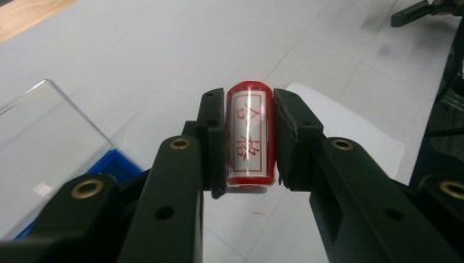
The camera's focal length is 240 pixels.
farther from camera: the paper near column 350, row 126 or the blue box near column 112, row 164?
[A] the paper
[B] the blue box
A
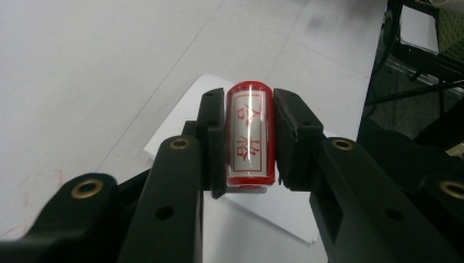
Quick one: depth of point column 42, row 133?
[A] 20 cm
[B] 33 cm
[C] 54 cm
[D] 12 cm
A
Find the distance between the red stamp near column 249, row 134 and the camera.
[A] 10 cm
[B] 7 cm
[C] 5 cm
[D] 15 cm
A
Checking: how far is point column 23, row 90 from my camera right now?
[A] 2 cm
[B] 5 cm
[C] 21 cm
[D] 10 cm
C
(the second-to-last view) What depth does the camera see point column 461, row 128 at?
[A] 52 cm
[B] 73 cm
B
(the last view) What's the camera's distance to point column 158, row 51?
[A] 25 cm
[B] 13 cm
A
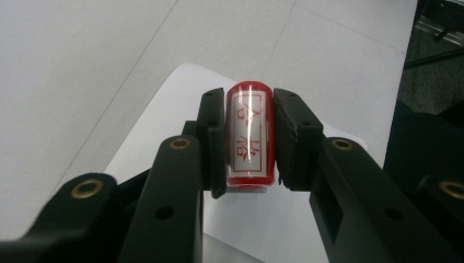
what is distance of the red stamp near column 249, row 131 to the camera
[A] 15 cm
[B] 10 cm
B
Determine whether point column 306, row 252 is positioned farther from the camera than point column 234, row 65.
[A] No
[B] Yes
A
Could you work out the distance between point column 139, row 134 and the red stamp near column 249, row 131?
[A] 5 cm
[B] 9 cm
B
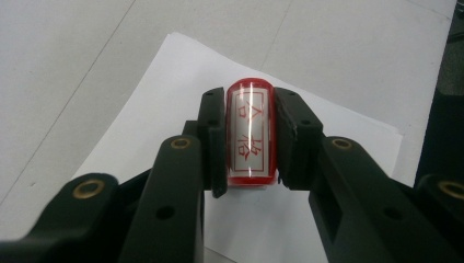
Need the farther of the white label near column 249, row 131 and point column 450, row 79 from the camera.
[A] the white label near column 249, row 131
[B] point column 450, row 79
B
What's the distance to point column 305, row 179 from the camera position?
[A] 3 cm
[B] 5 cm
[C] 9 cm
C
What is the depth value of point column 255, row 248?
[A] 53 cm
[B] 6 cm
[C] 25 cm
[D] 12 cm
D
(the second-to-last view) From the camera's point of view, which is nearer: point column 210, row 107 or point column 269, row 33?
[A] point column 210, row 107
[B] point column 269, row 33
A
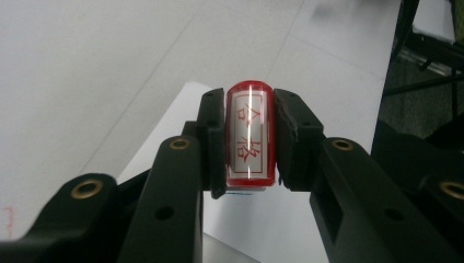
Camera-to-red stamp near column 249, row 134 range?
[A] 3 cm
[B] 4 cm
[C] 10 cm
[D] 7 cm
C
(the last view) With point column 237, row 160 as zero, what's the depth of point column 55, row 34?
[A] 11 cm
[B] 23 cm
A
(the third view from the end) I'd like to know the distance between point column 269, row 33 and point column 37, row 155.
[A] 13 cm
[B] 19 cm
B
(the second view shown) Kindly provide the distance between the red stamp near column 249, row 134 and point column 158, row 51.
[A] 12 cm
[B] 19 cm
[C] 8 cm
B
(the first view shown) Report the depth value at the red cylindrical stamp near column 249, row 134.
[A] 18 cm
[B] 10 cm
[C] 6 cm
B
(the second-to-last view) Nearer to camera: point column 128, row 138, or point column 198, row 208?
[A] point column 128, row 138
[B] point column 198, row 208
B
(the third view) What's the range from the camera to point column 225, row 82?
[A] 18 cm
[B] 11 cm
A
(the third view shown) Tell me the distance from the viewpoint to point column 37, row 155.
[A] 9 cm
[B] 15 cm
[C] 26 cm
B
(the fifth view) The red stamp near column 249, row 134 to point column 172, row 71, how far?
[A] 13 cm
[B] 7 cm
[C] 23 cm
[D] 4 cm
A
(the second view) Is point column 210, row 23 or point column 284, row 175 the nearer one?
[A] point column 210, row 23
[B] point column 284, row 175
B
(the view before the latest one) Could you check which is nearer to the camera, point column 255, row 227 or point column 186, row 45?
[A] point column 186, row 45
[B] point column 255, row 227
B
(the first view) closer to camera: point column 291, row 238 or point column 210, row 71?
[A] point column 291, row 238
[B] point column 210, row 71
A
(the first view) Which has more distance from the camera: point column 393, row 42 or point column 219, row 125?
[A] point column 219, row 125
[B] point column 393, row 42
B
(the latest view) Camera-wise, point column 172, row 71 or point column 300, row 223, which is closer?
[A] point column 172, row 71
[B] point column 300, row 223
B
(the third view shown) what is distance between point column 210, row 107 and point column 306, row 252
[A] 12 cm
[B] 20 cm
A
